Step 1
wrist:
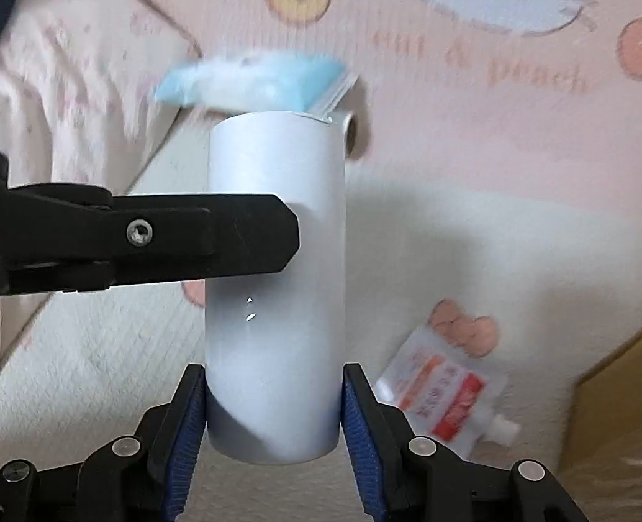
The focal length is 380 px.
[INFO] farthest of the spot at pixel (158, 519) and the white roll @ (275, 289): the white roll @ (275, 289)
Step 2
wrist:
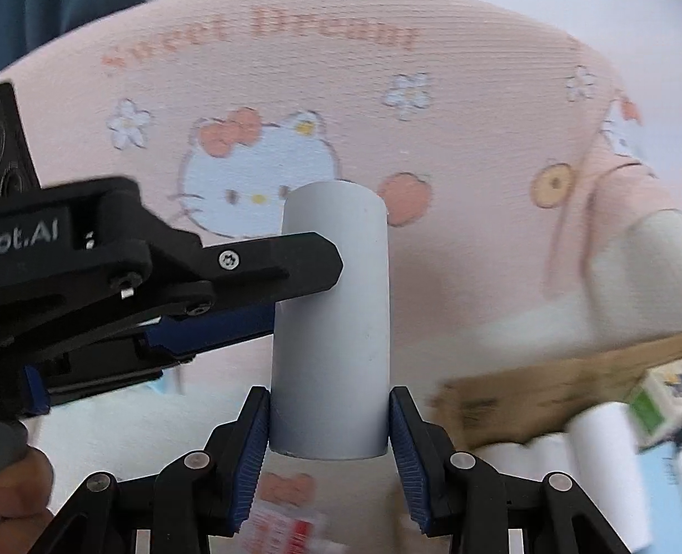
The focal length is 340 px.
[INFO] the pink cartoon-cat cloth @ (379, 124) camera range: 354 mm
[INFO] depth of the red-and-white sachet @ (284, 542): 251 mm
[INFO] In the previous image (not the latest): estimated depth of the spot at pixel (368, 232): 341 mm
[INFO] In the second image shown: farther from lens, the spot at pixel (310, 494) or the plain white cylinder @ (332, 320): the spot at pixel (310, 494)
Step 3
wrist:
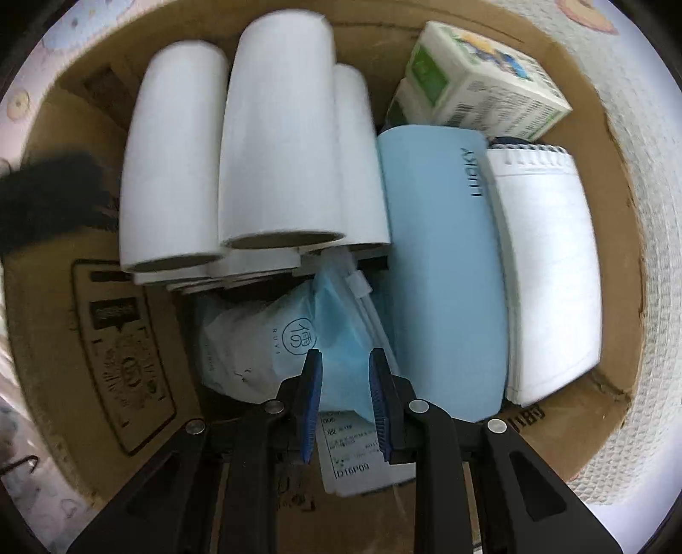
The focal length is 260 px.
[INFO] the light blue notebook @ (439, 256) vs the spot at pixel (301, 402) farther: the light blue notebook @ (439, 256)
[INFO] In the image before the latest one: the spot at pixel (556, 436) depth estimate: 192 mm
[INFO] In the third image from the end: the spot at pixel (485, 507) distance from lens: 67 mm
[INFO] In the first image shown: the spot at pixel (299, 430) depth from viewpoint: 105 mm
